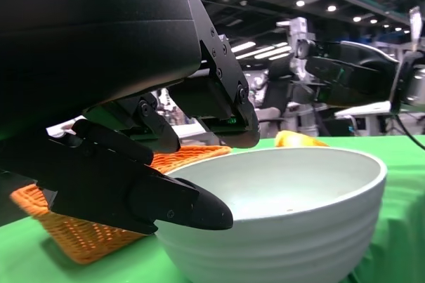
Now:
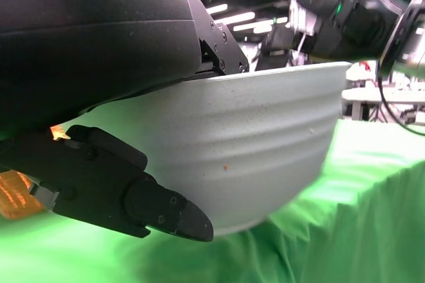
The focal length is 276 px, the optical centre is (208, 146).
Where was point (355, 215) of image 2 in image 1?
[406, 228]
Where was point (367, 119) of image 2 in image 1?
[384, 130]
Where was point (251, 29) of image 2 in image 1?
[252, 56]
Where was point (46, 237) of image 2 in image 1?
[122, 277]
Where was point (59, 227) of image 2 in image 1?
[131, 267]
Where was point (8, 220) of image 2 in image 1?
[81, 264]
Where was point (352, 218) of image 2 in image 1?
[404, 232]
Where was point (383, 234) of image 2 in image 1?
out of view
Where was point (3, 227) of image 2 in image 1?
[79, 272]
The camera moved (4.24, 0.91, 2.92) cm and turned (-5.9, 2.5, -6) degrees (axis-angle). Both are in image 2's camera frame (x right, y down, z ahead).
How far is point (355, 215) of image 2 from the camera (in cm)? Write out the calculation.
Same point in image 1: (406, 228)
Lens distortion: too large to triangulate
Depth by eye: about 31.0 cm
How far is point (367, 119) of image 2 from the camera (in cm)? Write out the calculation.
Same point in image 1: (384, 130)
Lens distortion: small
Corrected for the turn = (384, 130) rotated by (5.9, -2.5, 6) degrees = (371, 120)
Parallax in x = 371 - 367 = 4 px, too small to triangulate
Depth by eye: about 159.3 cm
